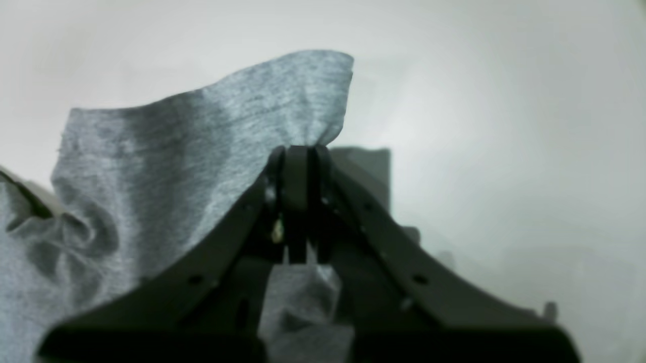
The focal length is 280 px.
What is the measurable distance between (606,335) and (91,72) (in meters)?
0.248

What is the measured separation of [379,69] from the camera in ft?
0.349

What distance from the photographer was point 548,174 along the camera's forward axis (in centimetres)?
10.0

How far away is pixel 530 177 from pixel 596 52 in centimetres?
4.6

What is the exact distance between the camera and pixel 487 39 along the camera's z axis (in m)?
0.098

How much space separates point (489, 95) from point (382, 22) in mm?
48

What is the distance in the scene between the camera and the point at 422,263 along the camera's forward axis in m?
0.063

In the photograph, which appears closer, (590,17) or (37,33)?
(590,17)

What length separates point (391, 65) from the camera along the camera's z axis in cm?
10.5

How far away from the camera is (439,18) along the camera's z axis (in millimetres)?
100

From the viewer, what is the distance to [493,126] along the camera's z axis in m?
0.101

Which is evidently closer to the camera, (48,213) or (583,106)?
(583,106)

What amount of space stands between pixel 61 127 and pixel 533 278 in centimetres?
22.7

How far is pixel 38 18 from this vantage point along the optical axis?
134 mm

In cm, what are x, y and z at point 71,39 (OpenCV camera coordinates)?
(-12.1, -6.9, 13.1)

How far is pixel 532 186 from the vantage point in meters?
0.102

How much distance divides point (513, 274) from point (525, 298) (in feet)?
0.036

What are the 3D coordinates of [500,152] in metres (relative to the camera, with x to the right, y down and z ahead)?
(0.065, -0.011, 0.102)

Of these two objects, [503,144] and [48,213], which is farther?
[48,213]

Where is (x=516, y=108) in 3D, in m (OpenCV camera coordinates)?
(0.069, -0.026, 0.099)

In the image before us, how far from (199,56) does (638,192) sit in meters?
0.176
